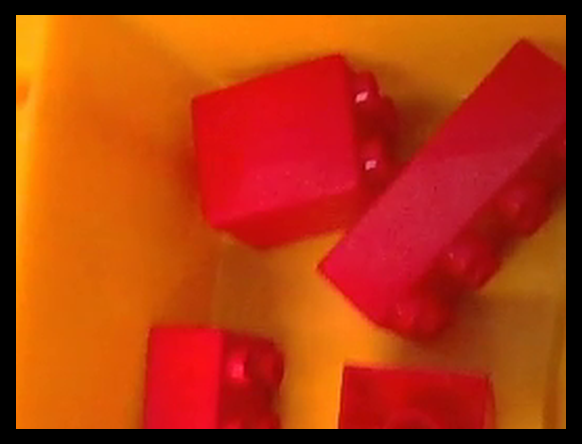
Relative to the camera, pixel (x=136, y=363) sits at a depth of 0.191 metres.
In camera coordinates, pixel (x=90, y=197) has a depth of 0.177 metres.
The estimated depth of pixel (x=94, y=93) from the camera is 0.177 metres.
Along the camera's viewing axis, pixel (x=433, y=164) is 0.175 metres out.
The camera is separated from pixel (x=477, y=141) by 0.173 metres.
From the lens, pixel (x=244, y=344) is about 0.194 metres away.
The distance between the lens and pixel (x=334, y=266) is 0.178 metres.
